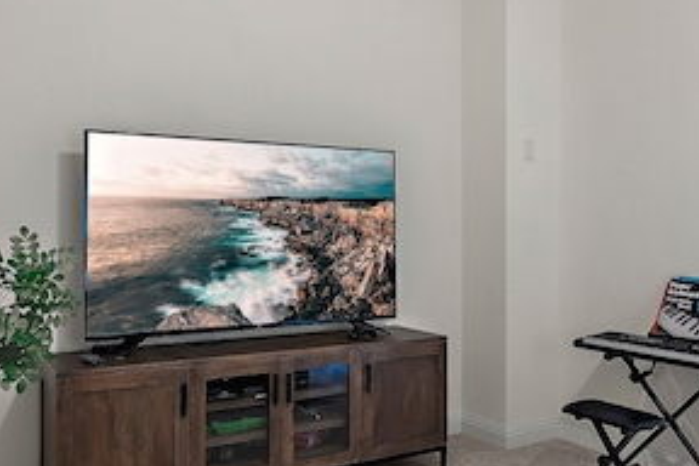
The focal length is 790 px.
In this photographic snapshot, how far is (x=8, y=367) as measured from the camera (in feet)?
8.21

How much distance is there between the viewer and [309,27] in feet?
13.9

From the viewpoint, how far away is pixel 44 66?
3.58m

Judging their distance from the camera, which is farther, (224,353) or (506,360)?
(506,360)

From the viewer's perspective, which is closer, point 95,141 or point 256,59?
point 95,141

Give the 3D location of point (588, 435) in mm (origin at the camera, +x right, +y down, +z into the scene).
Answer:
(1359, 1146, 4359)

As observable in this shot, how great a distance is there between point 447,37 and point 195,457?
280cm

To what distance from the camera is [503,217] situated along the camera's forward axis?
4398 millimetres

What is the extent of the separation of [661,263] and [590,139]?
0.85m

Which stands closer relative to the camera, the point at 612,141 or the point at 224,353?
the point at 224,353

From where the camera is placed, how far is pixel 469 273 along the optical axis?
466 centimetres

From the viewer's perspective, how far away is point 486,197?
4540mm

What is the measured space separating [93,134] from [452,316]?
2.32 meters

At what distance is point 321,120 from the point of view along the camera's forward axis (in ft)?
14.0

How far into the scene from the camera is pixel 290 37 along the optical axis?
4178mm

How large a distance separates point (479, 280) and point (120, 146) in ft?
7.13

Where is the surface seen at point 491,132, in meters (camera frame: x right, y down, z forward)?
(0.83, -0.58, 4.49)

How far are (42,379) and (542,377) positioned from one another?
2.67 metres

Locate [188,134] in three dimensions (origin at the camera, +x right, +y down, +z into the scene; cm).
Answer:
(-78, -48, 390)

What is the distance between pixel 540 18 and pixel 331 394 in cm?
247

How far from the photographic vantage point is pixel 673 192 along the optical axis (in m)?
3.86
